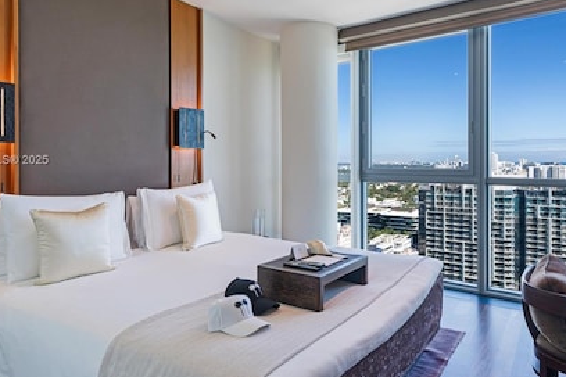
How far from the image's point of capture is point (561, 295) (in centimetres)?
151

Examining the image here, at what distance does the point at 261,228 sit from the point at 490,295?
2376 mm

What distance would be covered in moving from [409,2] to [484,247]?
2.42 metres

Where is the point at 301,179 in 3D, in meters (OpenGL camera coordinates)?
(0.21, 0.10, -4.04)

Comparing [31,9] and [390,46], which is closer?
[31,9]

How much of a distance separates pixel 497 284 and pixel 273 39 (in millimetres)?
3607

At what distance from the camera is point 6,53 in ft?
8.49

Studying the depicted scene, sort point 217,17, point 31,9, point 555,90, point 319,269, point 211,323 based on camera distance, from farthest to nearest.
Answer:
point 217,17 → point 555,90 → point 31,9 → point 319,269 → point 211,323

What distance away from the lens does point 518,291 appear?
3.58 m

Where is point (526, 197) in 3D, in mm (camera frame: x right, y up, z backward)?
(2257, -79, -3458)

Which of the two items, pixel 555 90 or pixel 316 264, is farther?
pixel 555 90

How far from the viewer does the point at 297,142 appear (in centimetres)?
402

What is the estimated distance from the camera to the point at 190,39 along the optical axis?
3707 millimetres

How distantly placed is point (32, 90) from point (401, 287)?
2.66 meters

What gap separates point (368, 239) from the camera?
4.50 m

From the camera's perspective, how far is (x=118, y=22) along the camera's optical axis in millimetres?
3147

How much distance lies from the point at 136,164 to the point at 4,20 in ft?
4.23

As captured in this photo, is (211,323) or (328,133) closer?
(211,323)

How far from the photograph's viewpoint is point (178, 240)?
321 cm

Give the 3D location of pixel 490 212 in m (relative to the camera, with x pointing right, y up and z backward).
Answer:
(2.01, -0.23, -3.65)

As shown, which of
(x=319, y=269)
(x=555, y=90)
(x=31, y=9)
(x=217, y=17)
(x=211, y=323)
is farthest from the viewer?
(x=217, y=17)

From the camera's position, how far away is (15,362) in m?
1.94

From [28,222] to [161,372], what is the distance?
144 cm
